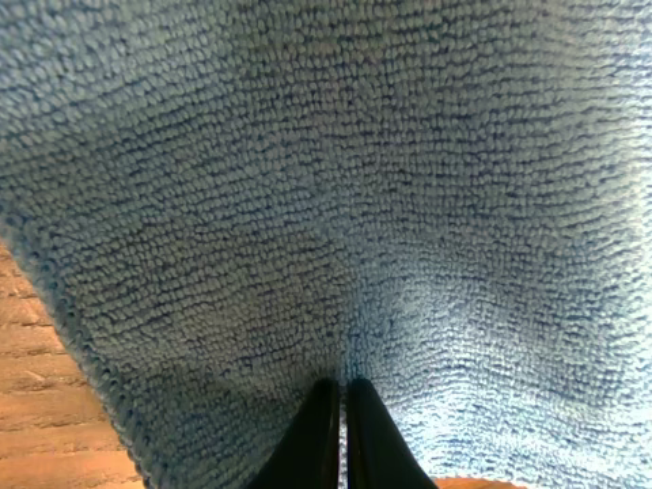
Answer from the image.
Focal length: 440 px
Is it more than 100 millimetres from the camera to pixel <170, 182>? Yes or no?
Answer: no
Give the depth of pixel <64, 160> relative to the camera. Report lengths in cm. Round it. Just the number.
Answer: 6
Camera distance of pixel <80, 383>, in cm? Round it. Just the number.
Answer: 8
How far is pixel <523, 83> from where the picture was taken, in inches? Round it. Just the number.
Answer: 3
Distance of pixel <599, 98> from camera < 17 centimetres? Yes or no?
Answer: yes
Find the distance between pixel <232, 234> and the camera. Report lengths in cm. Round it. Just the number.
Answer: 7
